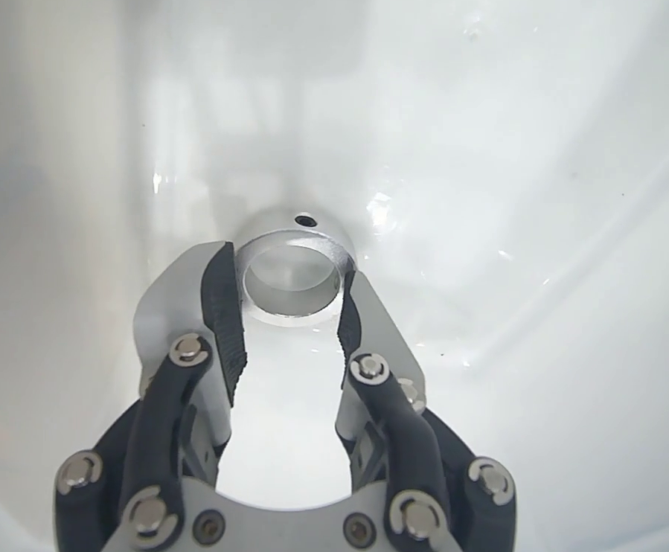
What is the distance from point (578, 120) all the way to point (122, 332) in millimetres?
200

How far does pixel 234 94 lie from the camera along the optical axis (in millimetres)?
99

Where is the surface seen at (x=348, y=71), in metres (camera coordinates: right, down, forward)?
(0.004, -0.057, 0.099)

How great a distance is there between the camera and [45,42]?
8.3 centimetres

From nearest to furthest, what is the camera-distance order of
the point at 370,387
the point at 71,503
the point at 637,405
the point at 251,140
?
the point at 71,503 → the point at 370,387 → the point at 251,140 → the point at 637,405

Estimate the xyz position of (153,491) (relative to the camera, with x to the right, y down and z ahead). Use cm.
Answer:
(-3.1, 3.7, 5.6)

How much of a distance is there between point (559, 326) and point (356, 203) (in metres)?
0.13

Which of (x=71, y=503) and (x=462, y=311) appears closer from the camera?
(x=71, y=503)

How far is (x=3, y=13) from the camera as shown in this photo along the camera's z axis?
74mm

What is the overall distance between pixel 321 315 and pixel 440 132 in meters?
0.08

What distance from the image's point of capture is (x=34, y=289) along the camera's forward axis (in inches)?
4.21

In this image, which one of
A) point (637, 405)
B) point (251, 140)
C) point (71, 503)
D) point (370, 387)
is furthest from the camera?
point (637, 405)

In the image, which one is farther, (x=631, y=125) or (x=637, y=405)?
(x=637, y=405)

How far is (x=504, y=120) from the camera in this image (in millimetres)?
114

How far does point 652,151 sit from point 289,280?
0.442 feet

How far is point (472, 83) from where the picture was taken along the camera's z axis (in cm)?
10.5

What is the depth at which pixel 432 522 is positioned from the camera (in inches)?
2.36

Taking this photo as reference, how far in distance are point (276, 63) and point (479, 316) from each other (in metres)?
0.14

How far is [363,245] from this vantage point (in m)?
0.14

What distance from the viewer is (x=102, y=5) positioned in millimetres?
80

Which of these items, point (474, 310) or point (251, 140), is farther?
point (474, 310)

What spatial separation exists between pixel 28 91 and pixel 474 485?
152 mm

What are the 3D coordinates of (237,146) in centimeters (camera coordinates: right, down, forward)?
(-3.0, -4.1, 10.9)
